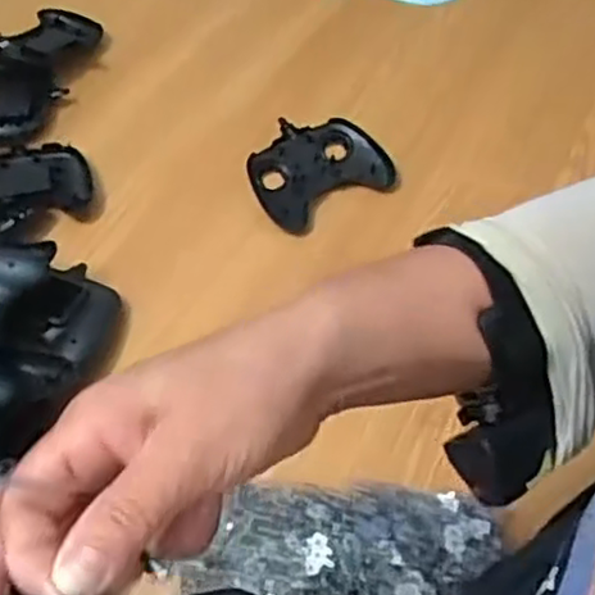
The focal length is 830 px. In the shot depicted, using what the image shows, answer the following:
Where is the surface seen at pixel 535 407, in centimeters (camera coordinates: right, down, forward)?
(9.6, 4.3, 34.9)

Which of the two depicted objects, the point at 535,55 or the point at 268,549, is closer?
the point at 268,549

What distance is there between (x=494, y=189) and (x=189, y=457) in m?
0.56

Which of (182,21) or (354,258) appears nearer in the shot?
(354,258)

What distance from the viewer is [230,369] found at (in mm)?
289

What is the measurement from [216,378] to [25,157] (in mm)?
541

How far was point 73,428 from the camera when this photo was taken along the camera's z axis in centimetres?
28.4

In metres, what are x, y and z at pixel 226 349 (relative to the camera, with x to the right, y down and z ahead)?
(-0.025, 0.017, 0.294)

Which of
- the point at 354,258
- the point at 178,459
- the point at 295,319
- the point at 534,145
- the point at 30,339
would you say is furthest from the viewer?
the point at 534,145

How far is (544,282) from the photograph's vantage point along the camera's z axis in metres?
0.34

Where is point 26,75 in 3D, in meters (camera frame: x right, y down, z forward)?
(-0.265, -0.217, 0.778)

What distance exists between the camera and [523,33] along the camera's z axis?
900 mm

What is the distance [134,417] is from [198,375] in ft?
0.08

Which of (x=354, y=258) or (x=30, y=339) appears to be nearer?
(x=30, y=339)

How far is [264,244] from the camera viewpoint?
71.8cm

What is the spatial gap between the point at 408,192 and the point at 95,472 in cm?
51.9

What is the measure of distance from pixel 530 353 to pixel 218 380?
0.430 feet

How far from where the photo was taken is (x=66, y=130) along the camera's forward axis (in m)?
0.79

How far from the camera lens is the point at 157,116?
0.84 m

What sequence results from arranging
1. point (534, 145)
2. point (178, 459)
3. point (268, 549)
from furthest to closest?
point (534, 145) > point (268, 549) > point (178, 459)

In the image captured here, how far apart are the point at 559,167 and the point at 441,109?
0.13 m

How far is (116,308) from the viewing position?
66.0 cm

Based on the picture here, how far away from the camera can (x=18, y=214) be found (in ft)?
2.33
